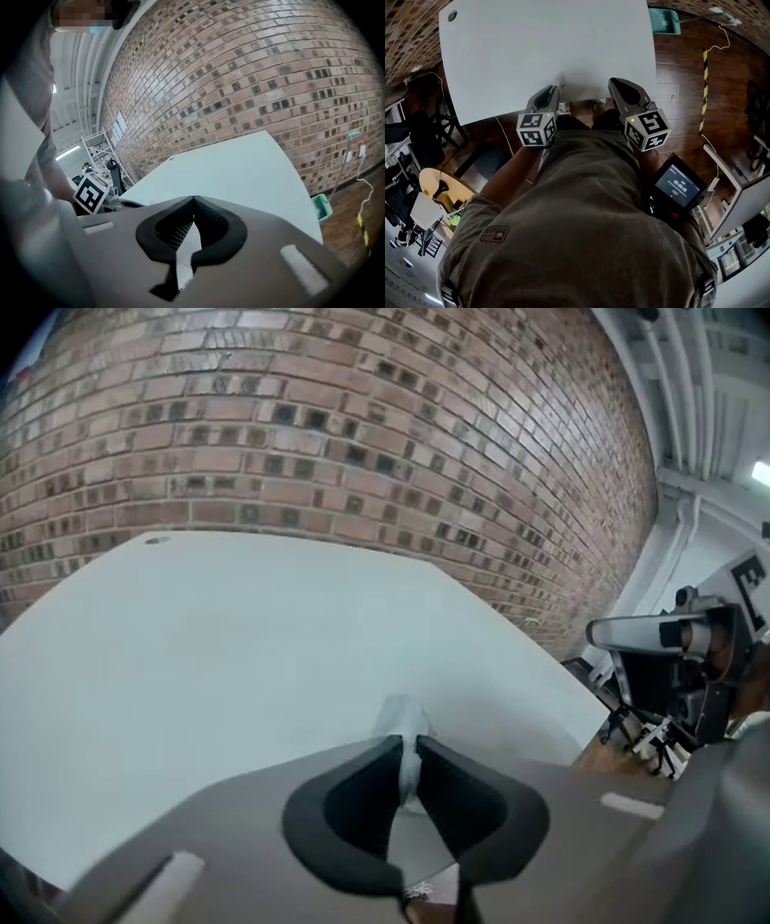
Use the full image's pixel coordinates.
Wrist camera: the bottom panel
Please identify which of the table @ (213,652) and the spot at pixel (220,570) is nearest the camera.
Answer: The table @ (213,652), by the look of it.
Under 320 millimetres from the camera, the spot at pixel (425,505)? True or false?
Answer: False
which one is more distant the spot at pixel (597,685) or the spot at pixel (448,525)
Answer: It's the spot at pixel (597,685).
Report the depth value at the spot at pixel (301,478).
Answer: About 438 millimetres from the camera.
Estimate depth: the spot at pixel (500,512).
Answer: About 645 millimetres from the camera.
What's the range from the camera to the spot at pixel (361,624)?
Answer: Its depth is about 249 millimetres.
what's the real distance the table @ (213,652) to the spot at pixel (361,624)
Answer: 154 millimetres or so.
